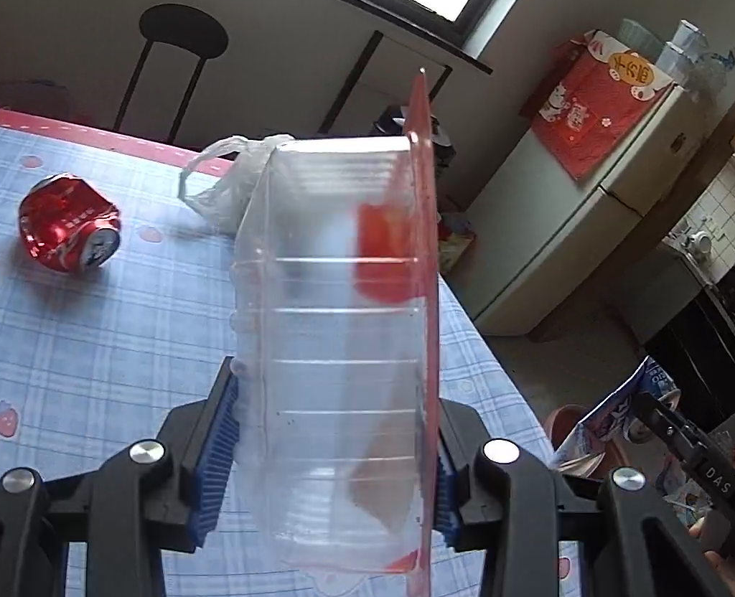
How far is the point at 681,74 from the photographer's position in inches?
45.78

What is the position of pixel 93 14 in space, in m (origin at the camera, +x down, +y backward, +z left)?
(-0.764, -0.840, 0.731)

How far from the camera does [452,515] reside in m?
0.072

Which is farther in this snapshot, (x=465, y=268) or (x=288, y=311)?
(x=465, y=268)

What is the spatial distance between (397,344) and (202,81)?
1.371 metres

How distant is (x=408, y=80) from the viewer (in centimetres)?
147.0

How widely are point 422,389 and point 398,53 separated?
1.537 metres

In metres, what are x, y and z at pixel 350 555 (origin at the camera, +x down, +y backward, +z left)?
(0.062, -0.094, 0.003)

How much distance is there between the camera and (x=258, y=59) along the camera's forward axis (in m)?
1.194

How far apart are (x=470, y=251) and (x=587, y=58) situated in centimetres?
99.7

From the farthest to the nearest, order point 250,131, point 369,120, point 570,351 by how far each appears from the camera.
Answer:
point 570,351 > point 369,120 > point 250,131

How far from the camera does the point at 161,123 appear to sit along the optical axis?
1.213 metres

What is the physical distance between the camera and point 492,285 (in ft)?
6.025

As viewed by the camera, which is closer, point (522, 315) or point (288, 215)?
point (288, 215)

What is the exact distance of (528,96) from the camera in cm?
169.5

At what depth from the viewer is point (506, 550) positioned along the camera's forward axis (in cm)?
5.6

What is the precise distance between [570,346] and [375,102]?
1792mm

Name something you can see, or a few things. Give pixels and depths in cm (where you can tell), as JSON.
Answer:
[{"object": "refrigerator", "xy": [596, 204], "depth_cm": 145.2}, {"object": "crushed red can", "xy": [70, 225], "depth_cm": 33.5}, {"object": "black stool", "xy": [179, 38], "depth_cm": 88.8}, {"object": "white plastic bag", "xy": [221, 181], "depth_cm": 48.1}, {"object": "clear plastic food tray", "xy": [342, 344]}]
